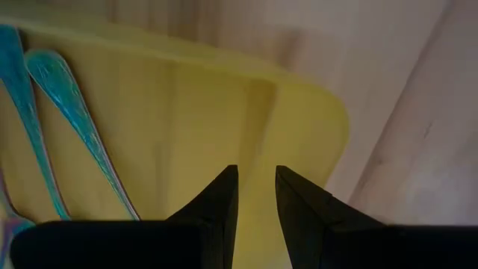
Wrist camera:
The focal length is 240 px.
Q: Counting everything to the gripper's left as seen by the camera, is the iridescent blue-teal utensil at x=45, y=63 one of the things counted?
A: Yes
Q: If the robot was trying to centre the iridescent blue-teal utensil at x=45, y=63, did its aim overshoot to the right?
A: Yes
